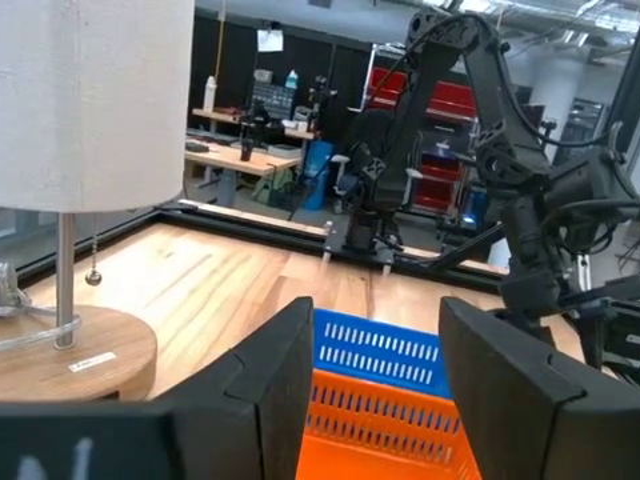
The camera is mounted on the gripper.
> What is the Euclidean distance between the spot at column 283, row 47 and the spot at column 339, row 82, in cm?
Somewhere around 67.5 cm.
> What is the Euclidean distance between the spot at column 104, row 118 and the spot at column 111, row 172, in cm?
Somewhere around 3.2 cm.
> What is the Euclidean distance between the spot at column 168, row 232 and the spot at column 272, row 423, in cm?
Somewhere around 73.3 cm.
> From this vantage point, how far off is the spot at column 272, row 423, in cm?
Close to 6.5 cm.
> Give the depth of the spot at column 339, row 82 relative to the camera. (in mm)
About 4511 mm.
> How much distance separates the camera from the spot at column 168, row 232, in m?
I'd estimate 0.753 m.
